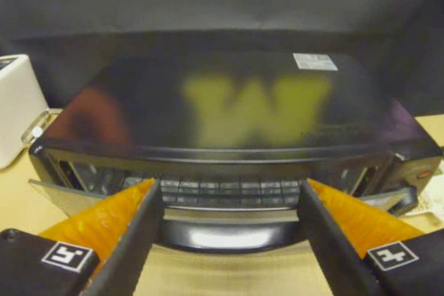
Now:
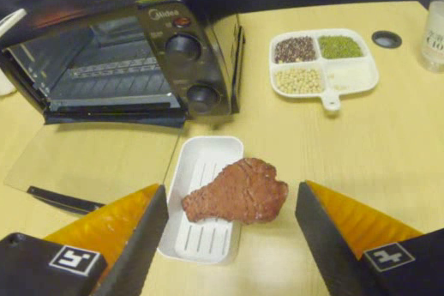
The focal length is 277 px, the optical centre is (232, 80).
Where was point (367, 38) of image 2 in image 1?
hidden
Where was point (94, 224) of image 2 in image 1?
on the gripper
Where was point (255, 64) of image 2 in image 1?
hidden
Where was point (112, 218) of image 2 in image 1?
on the gripper
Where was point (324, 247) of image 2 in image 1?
on the gripper
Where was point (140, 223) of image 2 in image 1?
on the gripper
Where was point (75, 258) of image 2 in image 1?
on the gripper
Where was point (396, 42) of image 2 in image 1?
out of view
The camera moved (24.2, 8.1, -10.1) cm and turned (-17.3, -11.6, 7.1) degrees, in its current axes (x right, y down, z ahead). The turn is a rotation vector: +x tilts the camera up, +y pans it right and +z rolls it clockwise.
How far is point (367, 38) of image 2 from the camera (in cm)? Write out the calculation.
Same point in image 1: hidden, so can't triangulate
Depth by eye ≈ 44.9 cm
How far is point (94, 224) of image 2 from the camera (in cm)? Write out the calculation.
Same point in image 1: it moves with the camera, so can't triangulate
Depth by eye ≈ 9.2 cm
